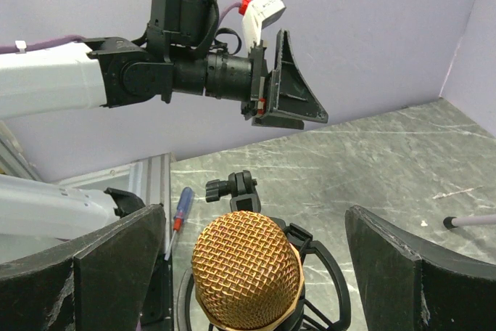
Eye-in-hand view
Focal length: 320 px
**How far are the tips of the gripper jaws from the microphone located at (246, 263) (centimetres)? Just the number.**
3.6

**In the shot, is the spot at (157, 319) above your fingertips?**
no

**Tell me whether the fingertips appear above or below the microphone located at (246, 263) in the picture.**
above

